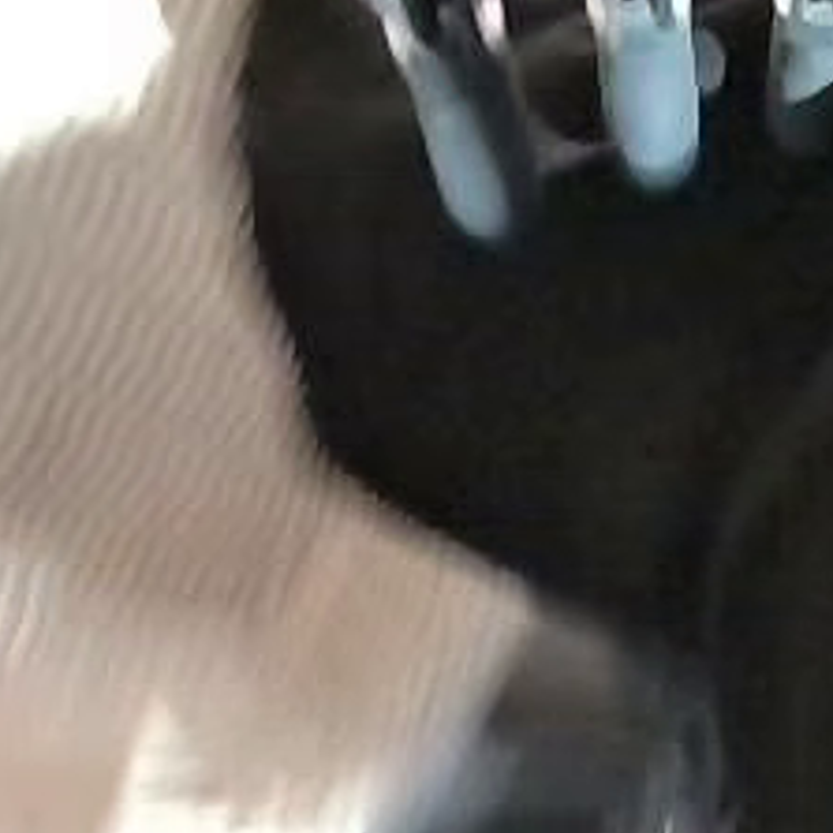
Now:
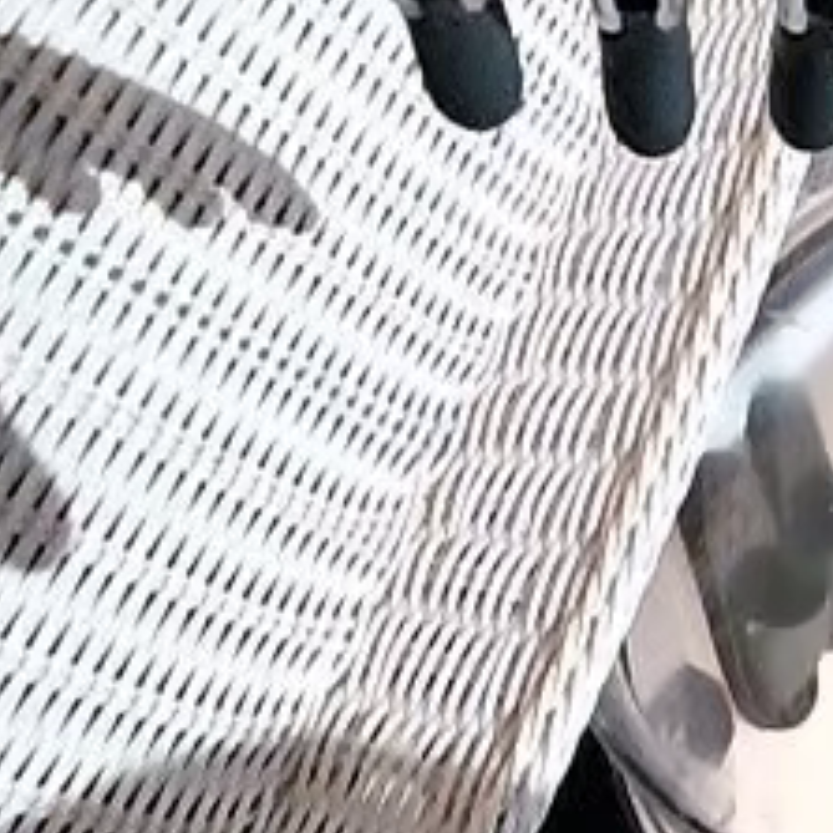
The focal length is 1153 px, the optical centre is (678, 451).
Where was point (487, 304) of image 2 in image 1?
hidden
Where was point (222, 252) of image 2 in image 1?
out of view
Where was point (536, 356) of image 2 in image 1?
hidden
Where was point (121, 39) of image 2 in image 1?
out of view
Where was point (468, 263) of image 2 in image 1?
out of view
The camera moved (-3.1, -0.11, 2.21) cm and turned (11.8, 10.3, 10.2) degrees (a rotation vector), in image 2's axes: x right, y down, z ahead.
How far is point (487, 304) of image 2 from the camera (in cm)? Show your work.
In image 1: hidden, so can't triangulate
Depth ≈ 32.1 cm
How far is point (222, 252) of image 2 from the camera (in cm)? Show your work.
In image 1: out of view, so can't triangulate
Depth ≈ 26.4 cm
